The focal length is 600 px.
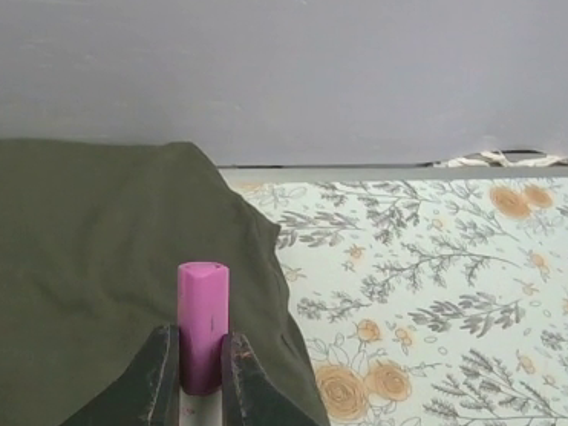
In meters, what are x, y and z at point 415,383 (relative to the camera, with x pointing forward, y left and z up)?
(0.409, -0.088, -0.115)

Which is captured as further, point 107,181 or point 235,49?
point 235,49

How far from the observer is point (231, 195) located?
0.420m

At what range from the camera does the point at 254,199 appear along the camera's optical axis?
473 mm

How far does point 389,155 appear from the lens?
586 millimetres

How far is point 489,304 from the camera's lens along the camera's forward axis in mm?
486

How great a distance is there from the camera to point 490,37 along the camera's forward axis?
51.9 centimetres

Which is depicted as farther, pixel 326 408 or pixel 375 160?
pixel 375 160

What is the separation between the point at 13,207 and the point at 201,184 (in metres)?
0.128

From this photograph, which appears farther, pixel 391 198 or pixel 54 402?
pixel 391 198

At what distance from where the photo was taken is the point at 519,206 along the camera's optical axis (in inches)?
23.12

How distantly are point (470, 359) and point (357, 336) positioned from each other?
8.8 cm

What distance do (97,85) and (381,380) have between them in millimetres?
278

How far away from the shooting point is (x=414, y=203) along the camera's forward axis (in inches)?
21.11

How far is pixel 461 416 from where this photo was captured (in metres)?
0.405

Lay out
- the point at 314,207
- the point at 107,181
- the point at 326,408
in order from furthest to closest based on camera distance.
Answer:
the point at 314,207 > the point at 107,181 > the point at 326,408

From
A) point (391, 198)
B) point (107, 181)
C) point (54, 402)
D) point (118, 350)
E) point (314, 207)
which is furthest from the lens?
point (391, 198)

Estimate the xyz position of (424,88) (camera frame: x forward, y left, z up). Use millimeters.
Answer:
(537, -117, 104)

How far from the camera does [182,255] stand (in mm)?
367

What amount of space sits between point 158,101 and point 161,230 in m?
0.112

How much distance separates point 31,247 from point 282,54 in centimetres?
23.0

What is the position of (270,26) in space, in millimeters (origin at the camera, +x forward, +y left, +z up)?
(430, 11, 127)

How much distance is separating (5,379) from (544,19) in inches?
19.10
